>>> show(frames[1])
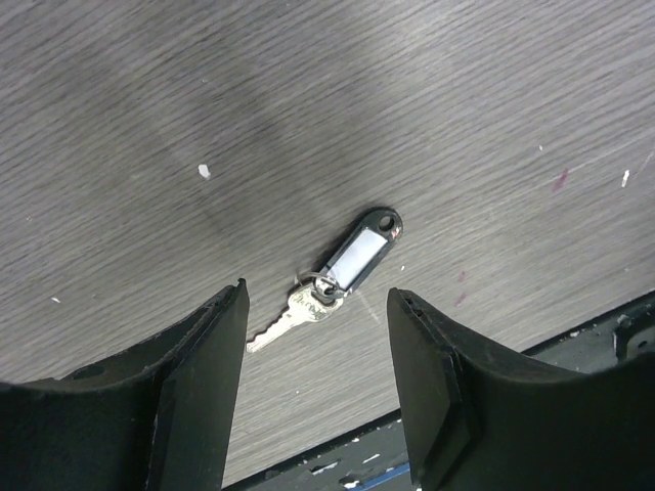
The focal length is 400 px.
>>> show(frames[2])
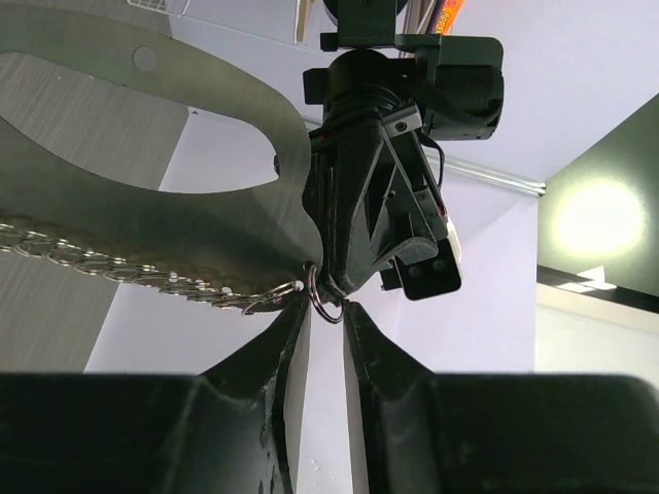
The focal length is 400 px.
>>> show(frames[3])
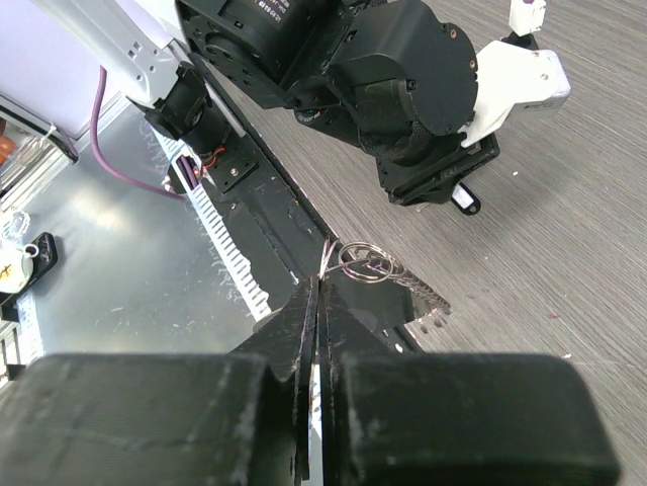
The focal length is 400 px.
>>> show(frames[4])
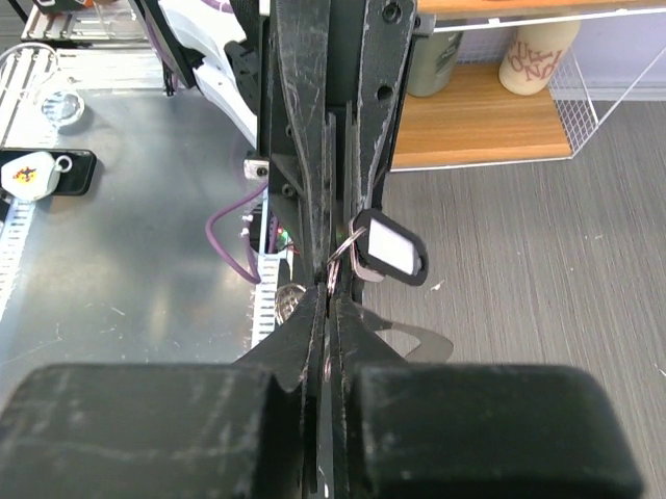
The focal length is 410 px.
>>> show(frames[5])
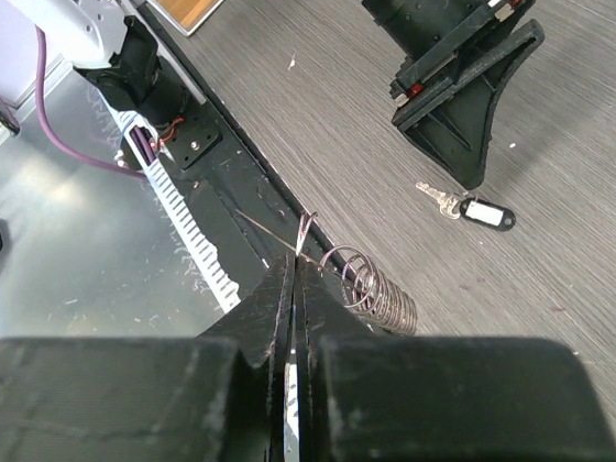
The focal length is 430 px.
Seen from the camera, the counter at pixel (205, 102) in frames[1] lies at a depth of 12.8 cm.
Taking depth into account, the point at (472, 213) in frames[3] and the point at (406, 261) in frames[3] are 8.5 cm apart.
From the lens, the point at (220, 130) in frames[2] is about 97.4 cm away.
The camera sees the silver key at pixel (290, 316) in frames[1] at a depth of 18.5 cm.
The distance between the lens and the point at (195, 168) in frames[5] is 54.0 cm.
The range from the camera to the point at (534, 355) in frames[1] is 25.0 cm.
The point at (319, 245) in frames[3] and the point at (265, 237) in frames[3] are 7.9 cm apart.
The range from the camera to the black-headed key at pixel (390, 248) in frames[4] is 15.6 cm.
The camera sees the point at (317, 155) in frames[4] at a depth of 16.3 cm.
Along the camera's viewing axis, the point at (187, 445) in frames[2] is 3.1 cm out.
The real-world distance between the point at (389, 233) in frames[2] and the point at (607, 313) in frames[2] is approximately 122.9 cm.
